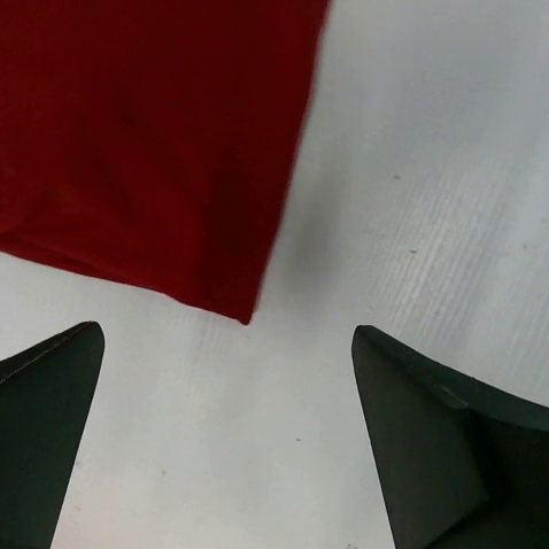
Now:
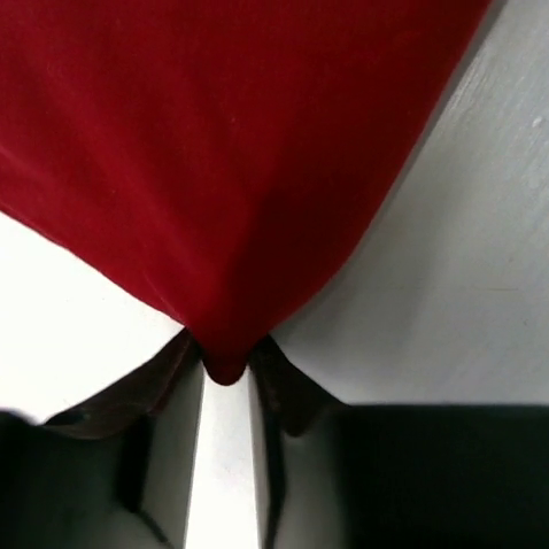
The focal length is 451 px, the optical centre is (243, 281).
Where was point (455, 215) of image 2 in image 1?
[309, 224]
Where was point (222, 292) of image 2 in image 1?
[204, 283]
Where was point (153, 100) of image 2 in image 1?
[163, 187]
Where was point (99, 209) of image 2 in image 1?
[125, 251]
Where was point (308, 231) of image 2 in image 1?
[246, 241]
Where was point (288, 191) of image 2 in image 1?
[235, 223]
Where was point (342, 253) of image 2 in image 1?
[264, 250]
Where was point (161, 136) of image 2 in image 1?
[167, 204]
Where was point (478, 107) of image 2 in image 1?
[308, 178]
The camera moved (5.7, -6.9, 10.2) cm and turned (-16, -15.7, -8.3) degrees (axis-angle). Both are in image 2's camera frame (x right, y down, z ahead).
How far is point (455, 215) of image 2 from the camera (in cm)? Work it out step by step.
In image 1: (309, 224)
Lens distortion: small
Corrected for the turn = (309, 224) rotated by (16, 15.7, 8.3) degrees = (475, 98)
Shift in y = 98 − 215 = -117 px
Pixels from centre = 98 − 281 = -183 px
Depth = (focal length × move down − pixels from centre × move ahead) / shift = (451 × (-6.9) − (-183) × 10.2) / (-117) = (-3111.9 − (-1866.6)) / (-117) = -1245.3 / (-117) = 10.6 cm
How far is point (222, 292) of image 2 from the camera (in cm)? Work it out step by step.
In image 1: (204, 283)
Lens distortion: small
Corrected for the turn = (204, 283) rotated by (16, 15.7, 8.3) degrees = (340, 156)
Shift in y = 156 − 292 = -136 px
Pixels from centre = 156 − 281 = -125 px
Depth = (focal length × move down − pixels from centre × move ahead) / shift = (451 × (-6.9) − (-125) × 10.2) / (-136) = (-3111.9 − (-1275)) / (-136) = -1836.9 / (-136) = 13.5 cm
